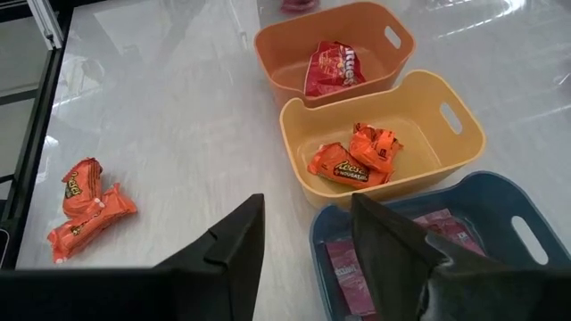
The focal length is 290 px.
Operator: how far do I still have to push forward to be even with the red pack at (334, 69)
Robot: Roughly 247mm
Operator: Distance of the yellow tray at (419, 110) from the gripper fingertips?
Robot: Roughly 229mm
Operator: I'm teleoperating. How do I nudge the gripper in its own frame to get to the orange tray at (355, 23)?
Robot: Right 73mm, up 87mm, forward 284mm
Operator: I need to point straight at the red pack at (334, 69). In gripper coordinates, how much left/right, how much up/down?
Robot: Right 45mm, up 36mm
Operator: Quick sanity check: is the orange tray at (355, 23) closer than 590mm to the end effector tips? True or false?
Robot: True
